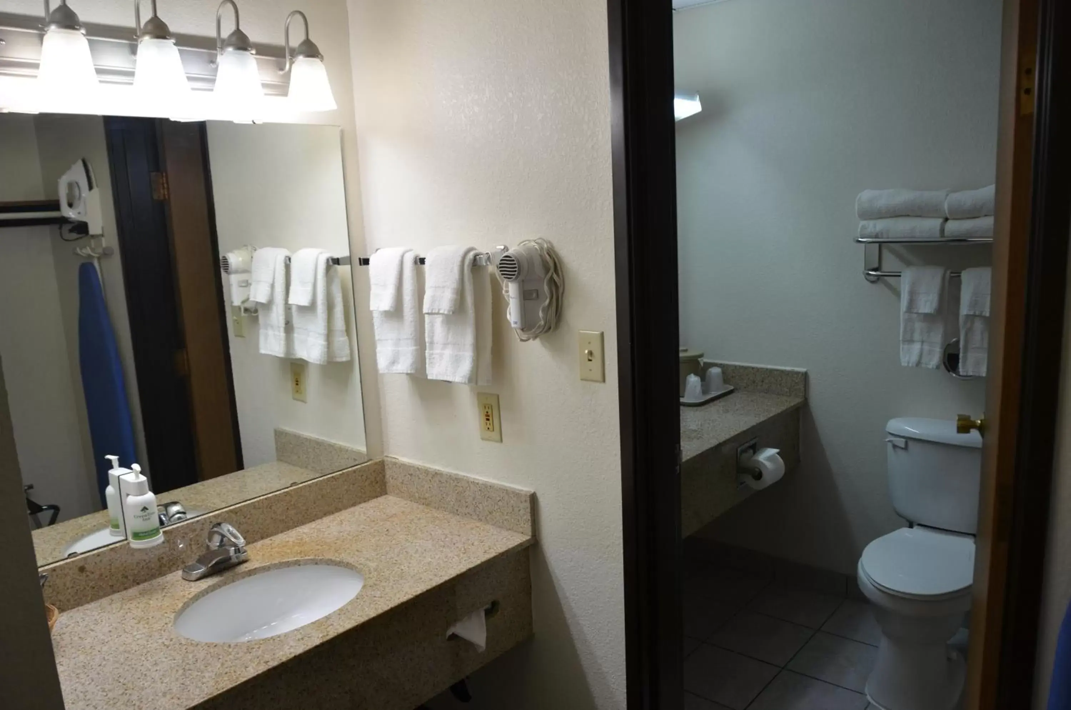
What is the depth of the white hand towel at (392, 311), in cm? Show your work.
Endpoints: (390, 247), (400, 373)
Physical size ~ 32.2 cm
Size in pixels = sqrt((400 - 390)**2 + (373 - 247)**2) = 126 px
Focal length ~ 750 px
Distance from the camera = focal length * physical size / size in pixels = 750 * 32.2 / 126 = 191.7 cm
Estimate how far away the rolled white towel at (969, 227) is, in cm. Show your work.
Endpoints: (944, 227), (993, 227)
Physical size ~ 15.6 cm
Size in pixels = 993 - 944 = 49 px
Distance from the camera = focal length * physical size / size in pixels = 750 * 15.6 / 49 = 238.8 cm
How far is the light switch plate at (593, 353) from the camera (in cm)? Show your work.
Endpoints: (590, 331), (592, 382)
Physical size ~ 11.0 cm
Size in pixels = sqrt((592 - 590)**2 + (382 - 331)**2) = 51 px
Distance from the camera = focal length * physical size / size in pixels = 750 * 11.0 / 51 = 161.8 cm
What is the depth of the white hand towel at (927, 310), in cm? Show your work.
Endpoints: (925, 265), (923, 368)
Physical size ~ 34.6 cm
Size in pixels = sqrt((925 - 923)**2 + (368 - 265)**2) = 103 px
Distance from the camera = focal length * physical size / size in pixels = 750 * 34.6 / 103 = 251.9 cm
